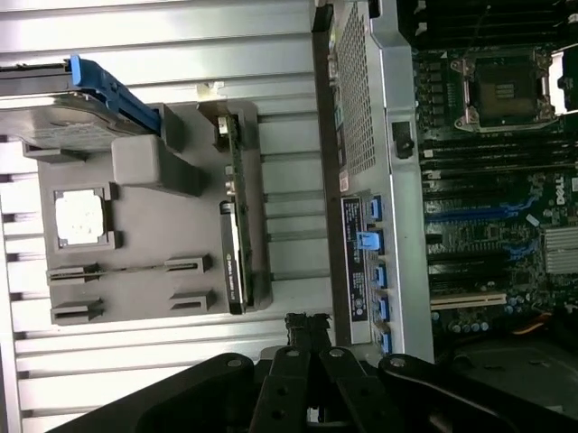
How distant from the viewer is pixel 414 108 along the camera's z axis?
188mm

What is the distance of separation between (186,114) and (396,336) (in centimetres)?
27.8

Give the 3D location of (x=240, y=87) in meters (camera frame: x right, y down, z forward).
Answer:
(-0.047, -0.134, 0.353)

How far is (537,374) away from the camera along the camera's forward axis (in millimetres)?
271

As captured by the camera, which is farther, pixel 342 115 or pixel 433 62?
pixel 433 62

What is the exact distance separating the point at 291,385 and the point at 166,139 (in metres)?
0.271

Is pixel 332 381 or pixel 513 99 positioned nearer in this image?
pixel 332 381

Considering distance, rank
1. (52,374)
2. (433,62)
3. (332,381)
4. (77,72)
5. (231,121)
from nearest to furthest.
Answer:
1. (332,381)
2. (77,72)
3. (231,121)
4. (433,62)
5. (52,374)

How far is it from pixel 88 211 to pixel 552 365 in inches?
16.64

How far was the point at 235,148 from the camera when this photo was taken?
0.284 m

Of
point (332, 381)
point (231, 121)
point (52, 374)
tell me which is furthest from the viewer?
point (52, 374)

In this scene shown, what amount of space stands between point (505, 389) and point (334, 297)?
5.96 inches

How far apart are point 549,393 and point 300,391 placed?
0.255 metres

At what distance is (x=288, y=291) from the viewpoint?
0.358m

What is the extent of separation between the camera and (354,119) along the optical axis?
0.858 ft

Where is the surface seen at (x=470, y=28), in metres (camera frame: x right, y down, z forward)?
(0.173, -0.183, 0.334)

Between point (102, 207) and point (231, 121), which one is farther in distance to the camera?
point (102, 207)

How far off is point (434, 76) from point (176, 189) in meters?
0.256

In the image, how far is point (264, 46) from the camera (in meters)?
0.352

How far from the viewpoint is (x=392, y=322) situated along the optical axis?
0.205 meters

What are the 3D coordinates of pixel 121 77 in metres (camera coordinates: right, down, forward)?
(-0.167, -0.144, 0.353)

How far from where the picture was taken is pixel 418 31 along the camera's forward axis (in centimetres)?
32.0

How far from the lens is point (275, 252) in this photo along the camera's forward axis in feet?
1.173
